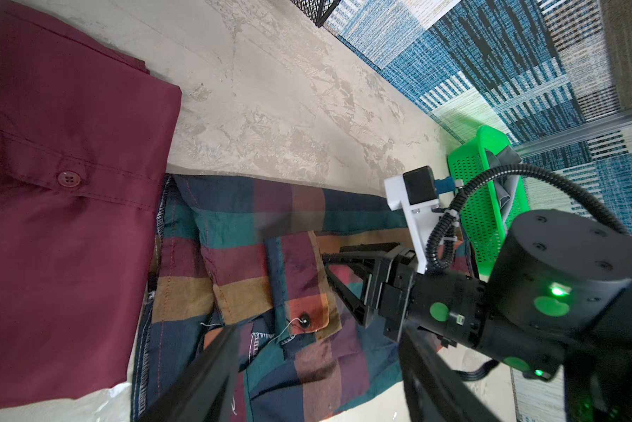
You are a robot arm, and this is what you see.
<question>To check whether a tray fits between them, you run a ruler from the plaid at pixel [249, 232] toward the button at pixel [69, 179]. Which way in the picture does it point, right or left?</question>
<answer>left</answer>
<question>For someone standing across from the camera and looking straight back at it, is the button at pixel [69, 179] to the left or right of the plaid at pixel [249, 232]?</question>
<answer>right</answer>
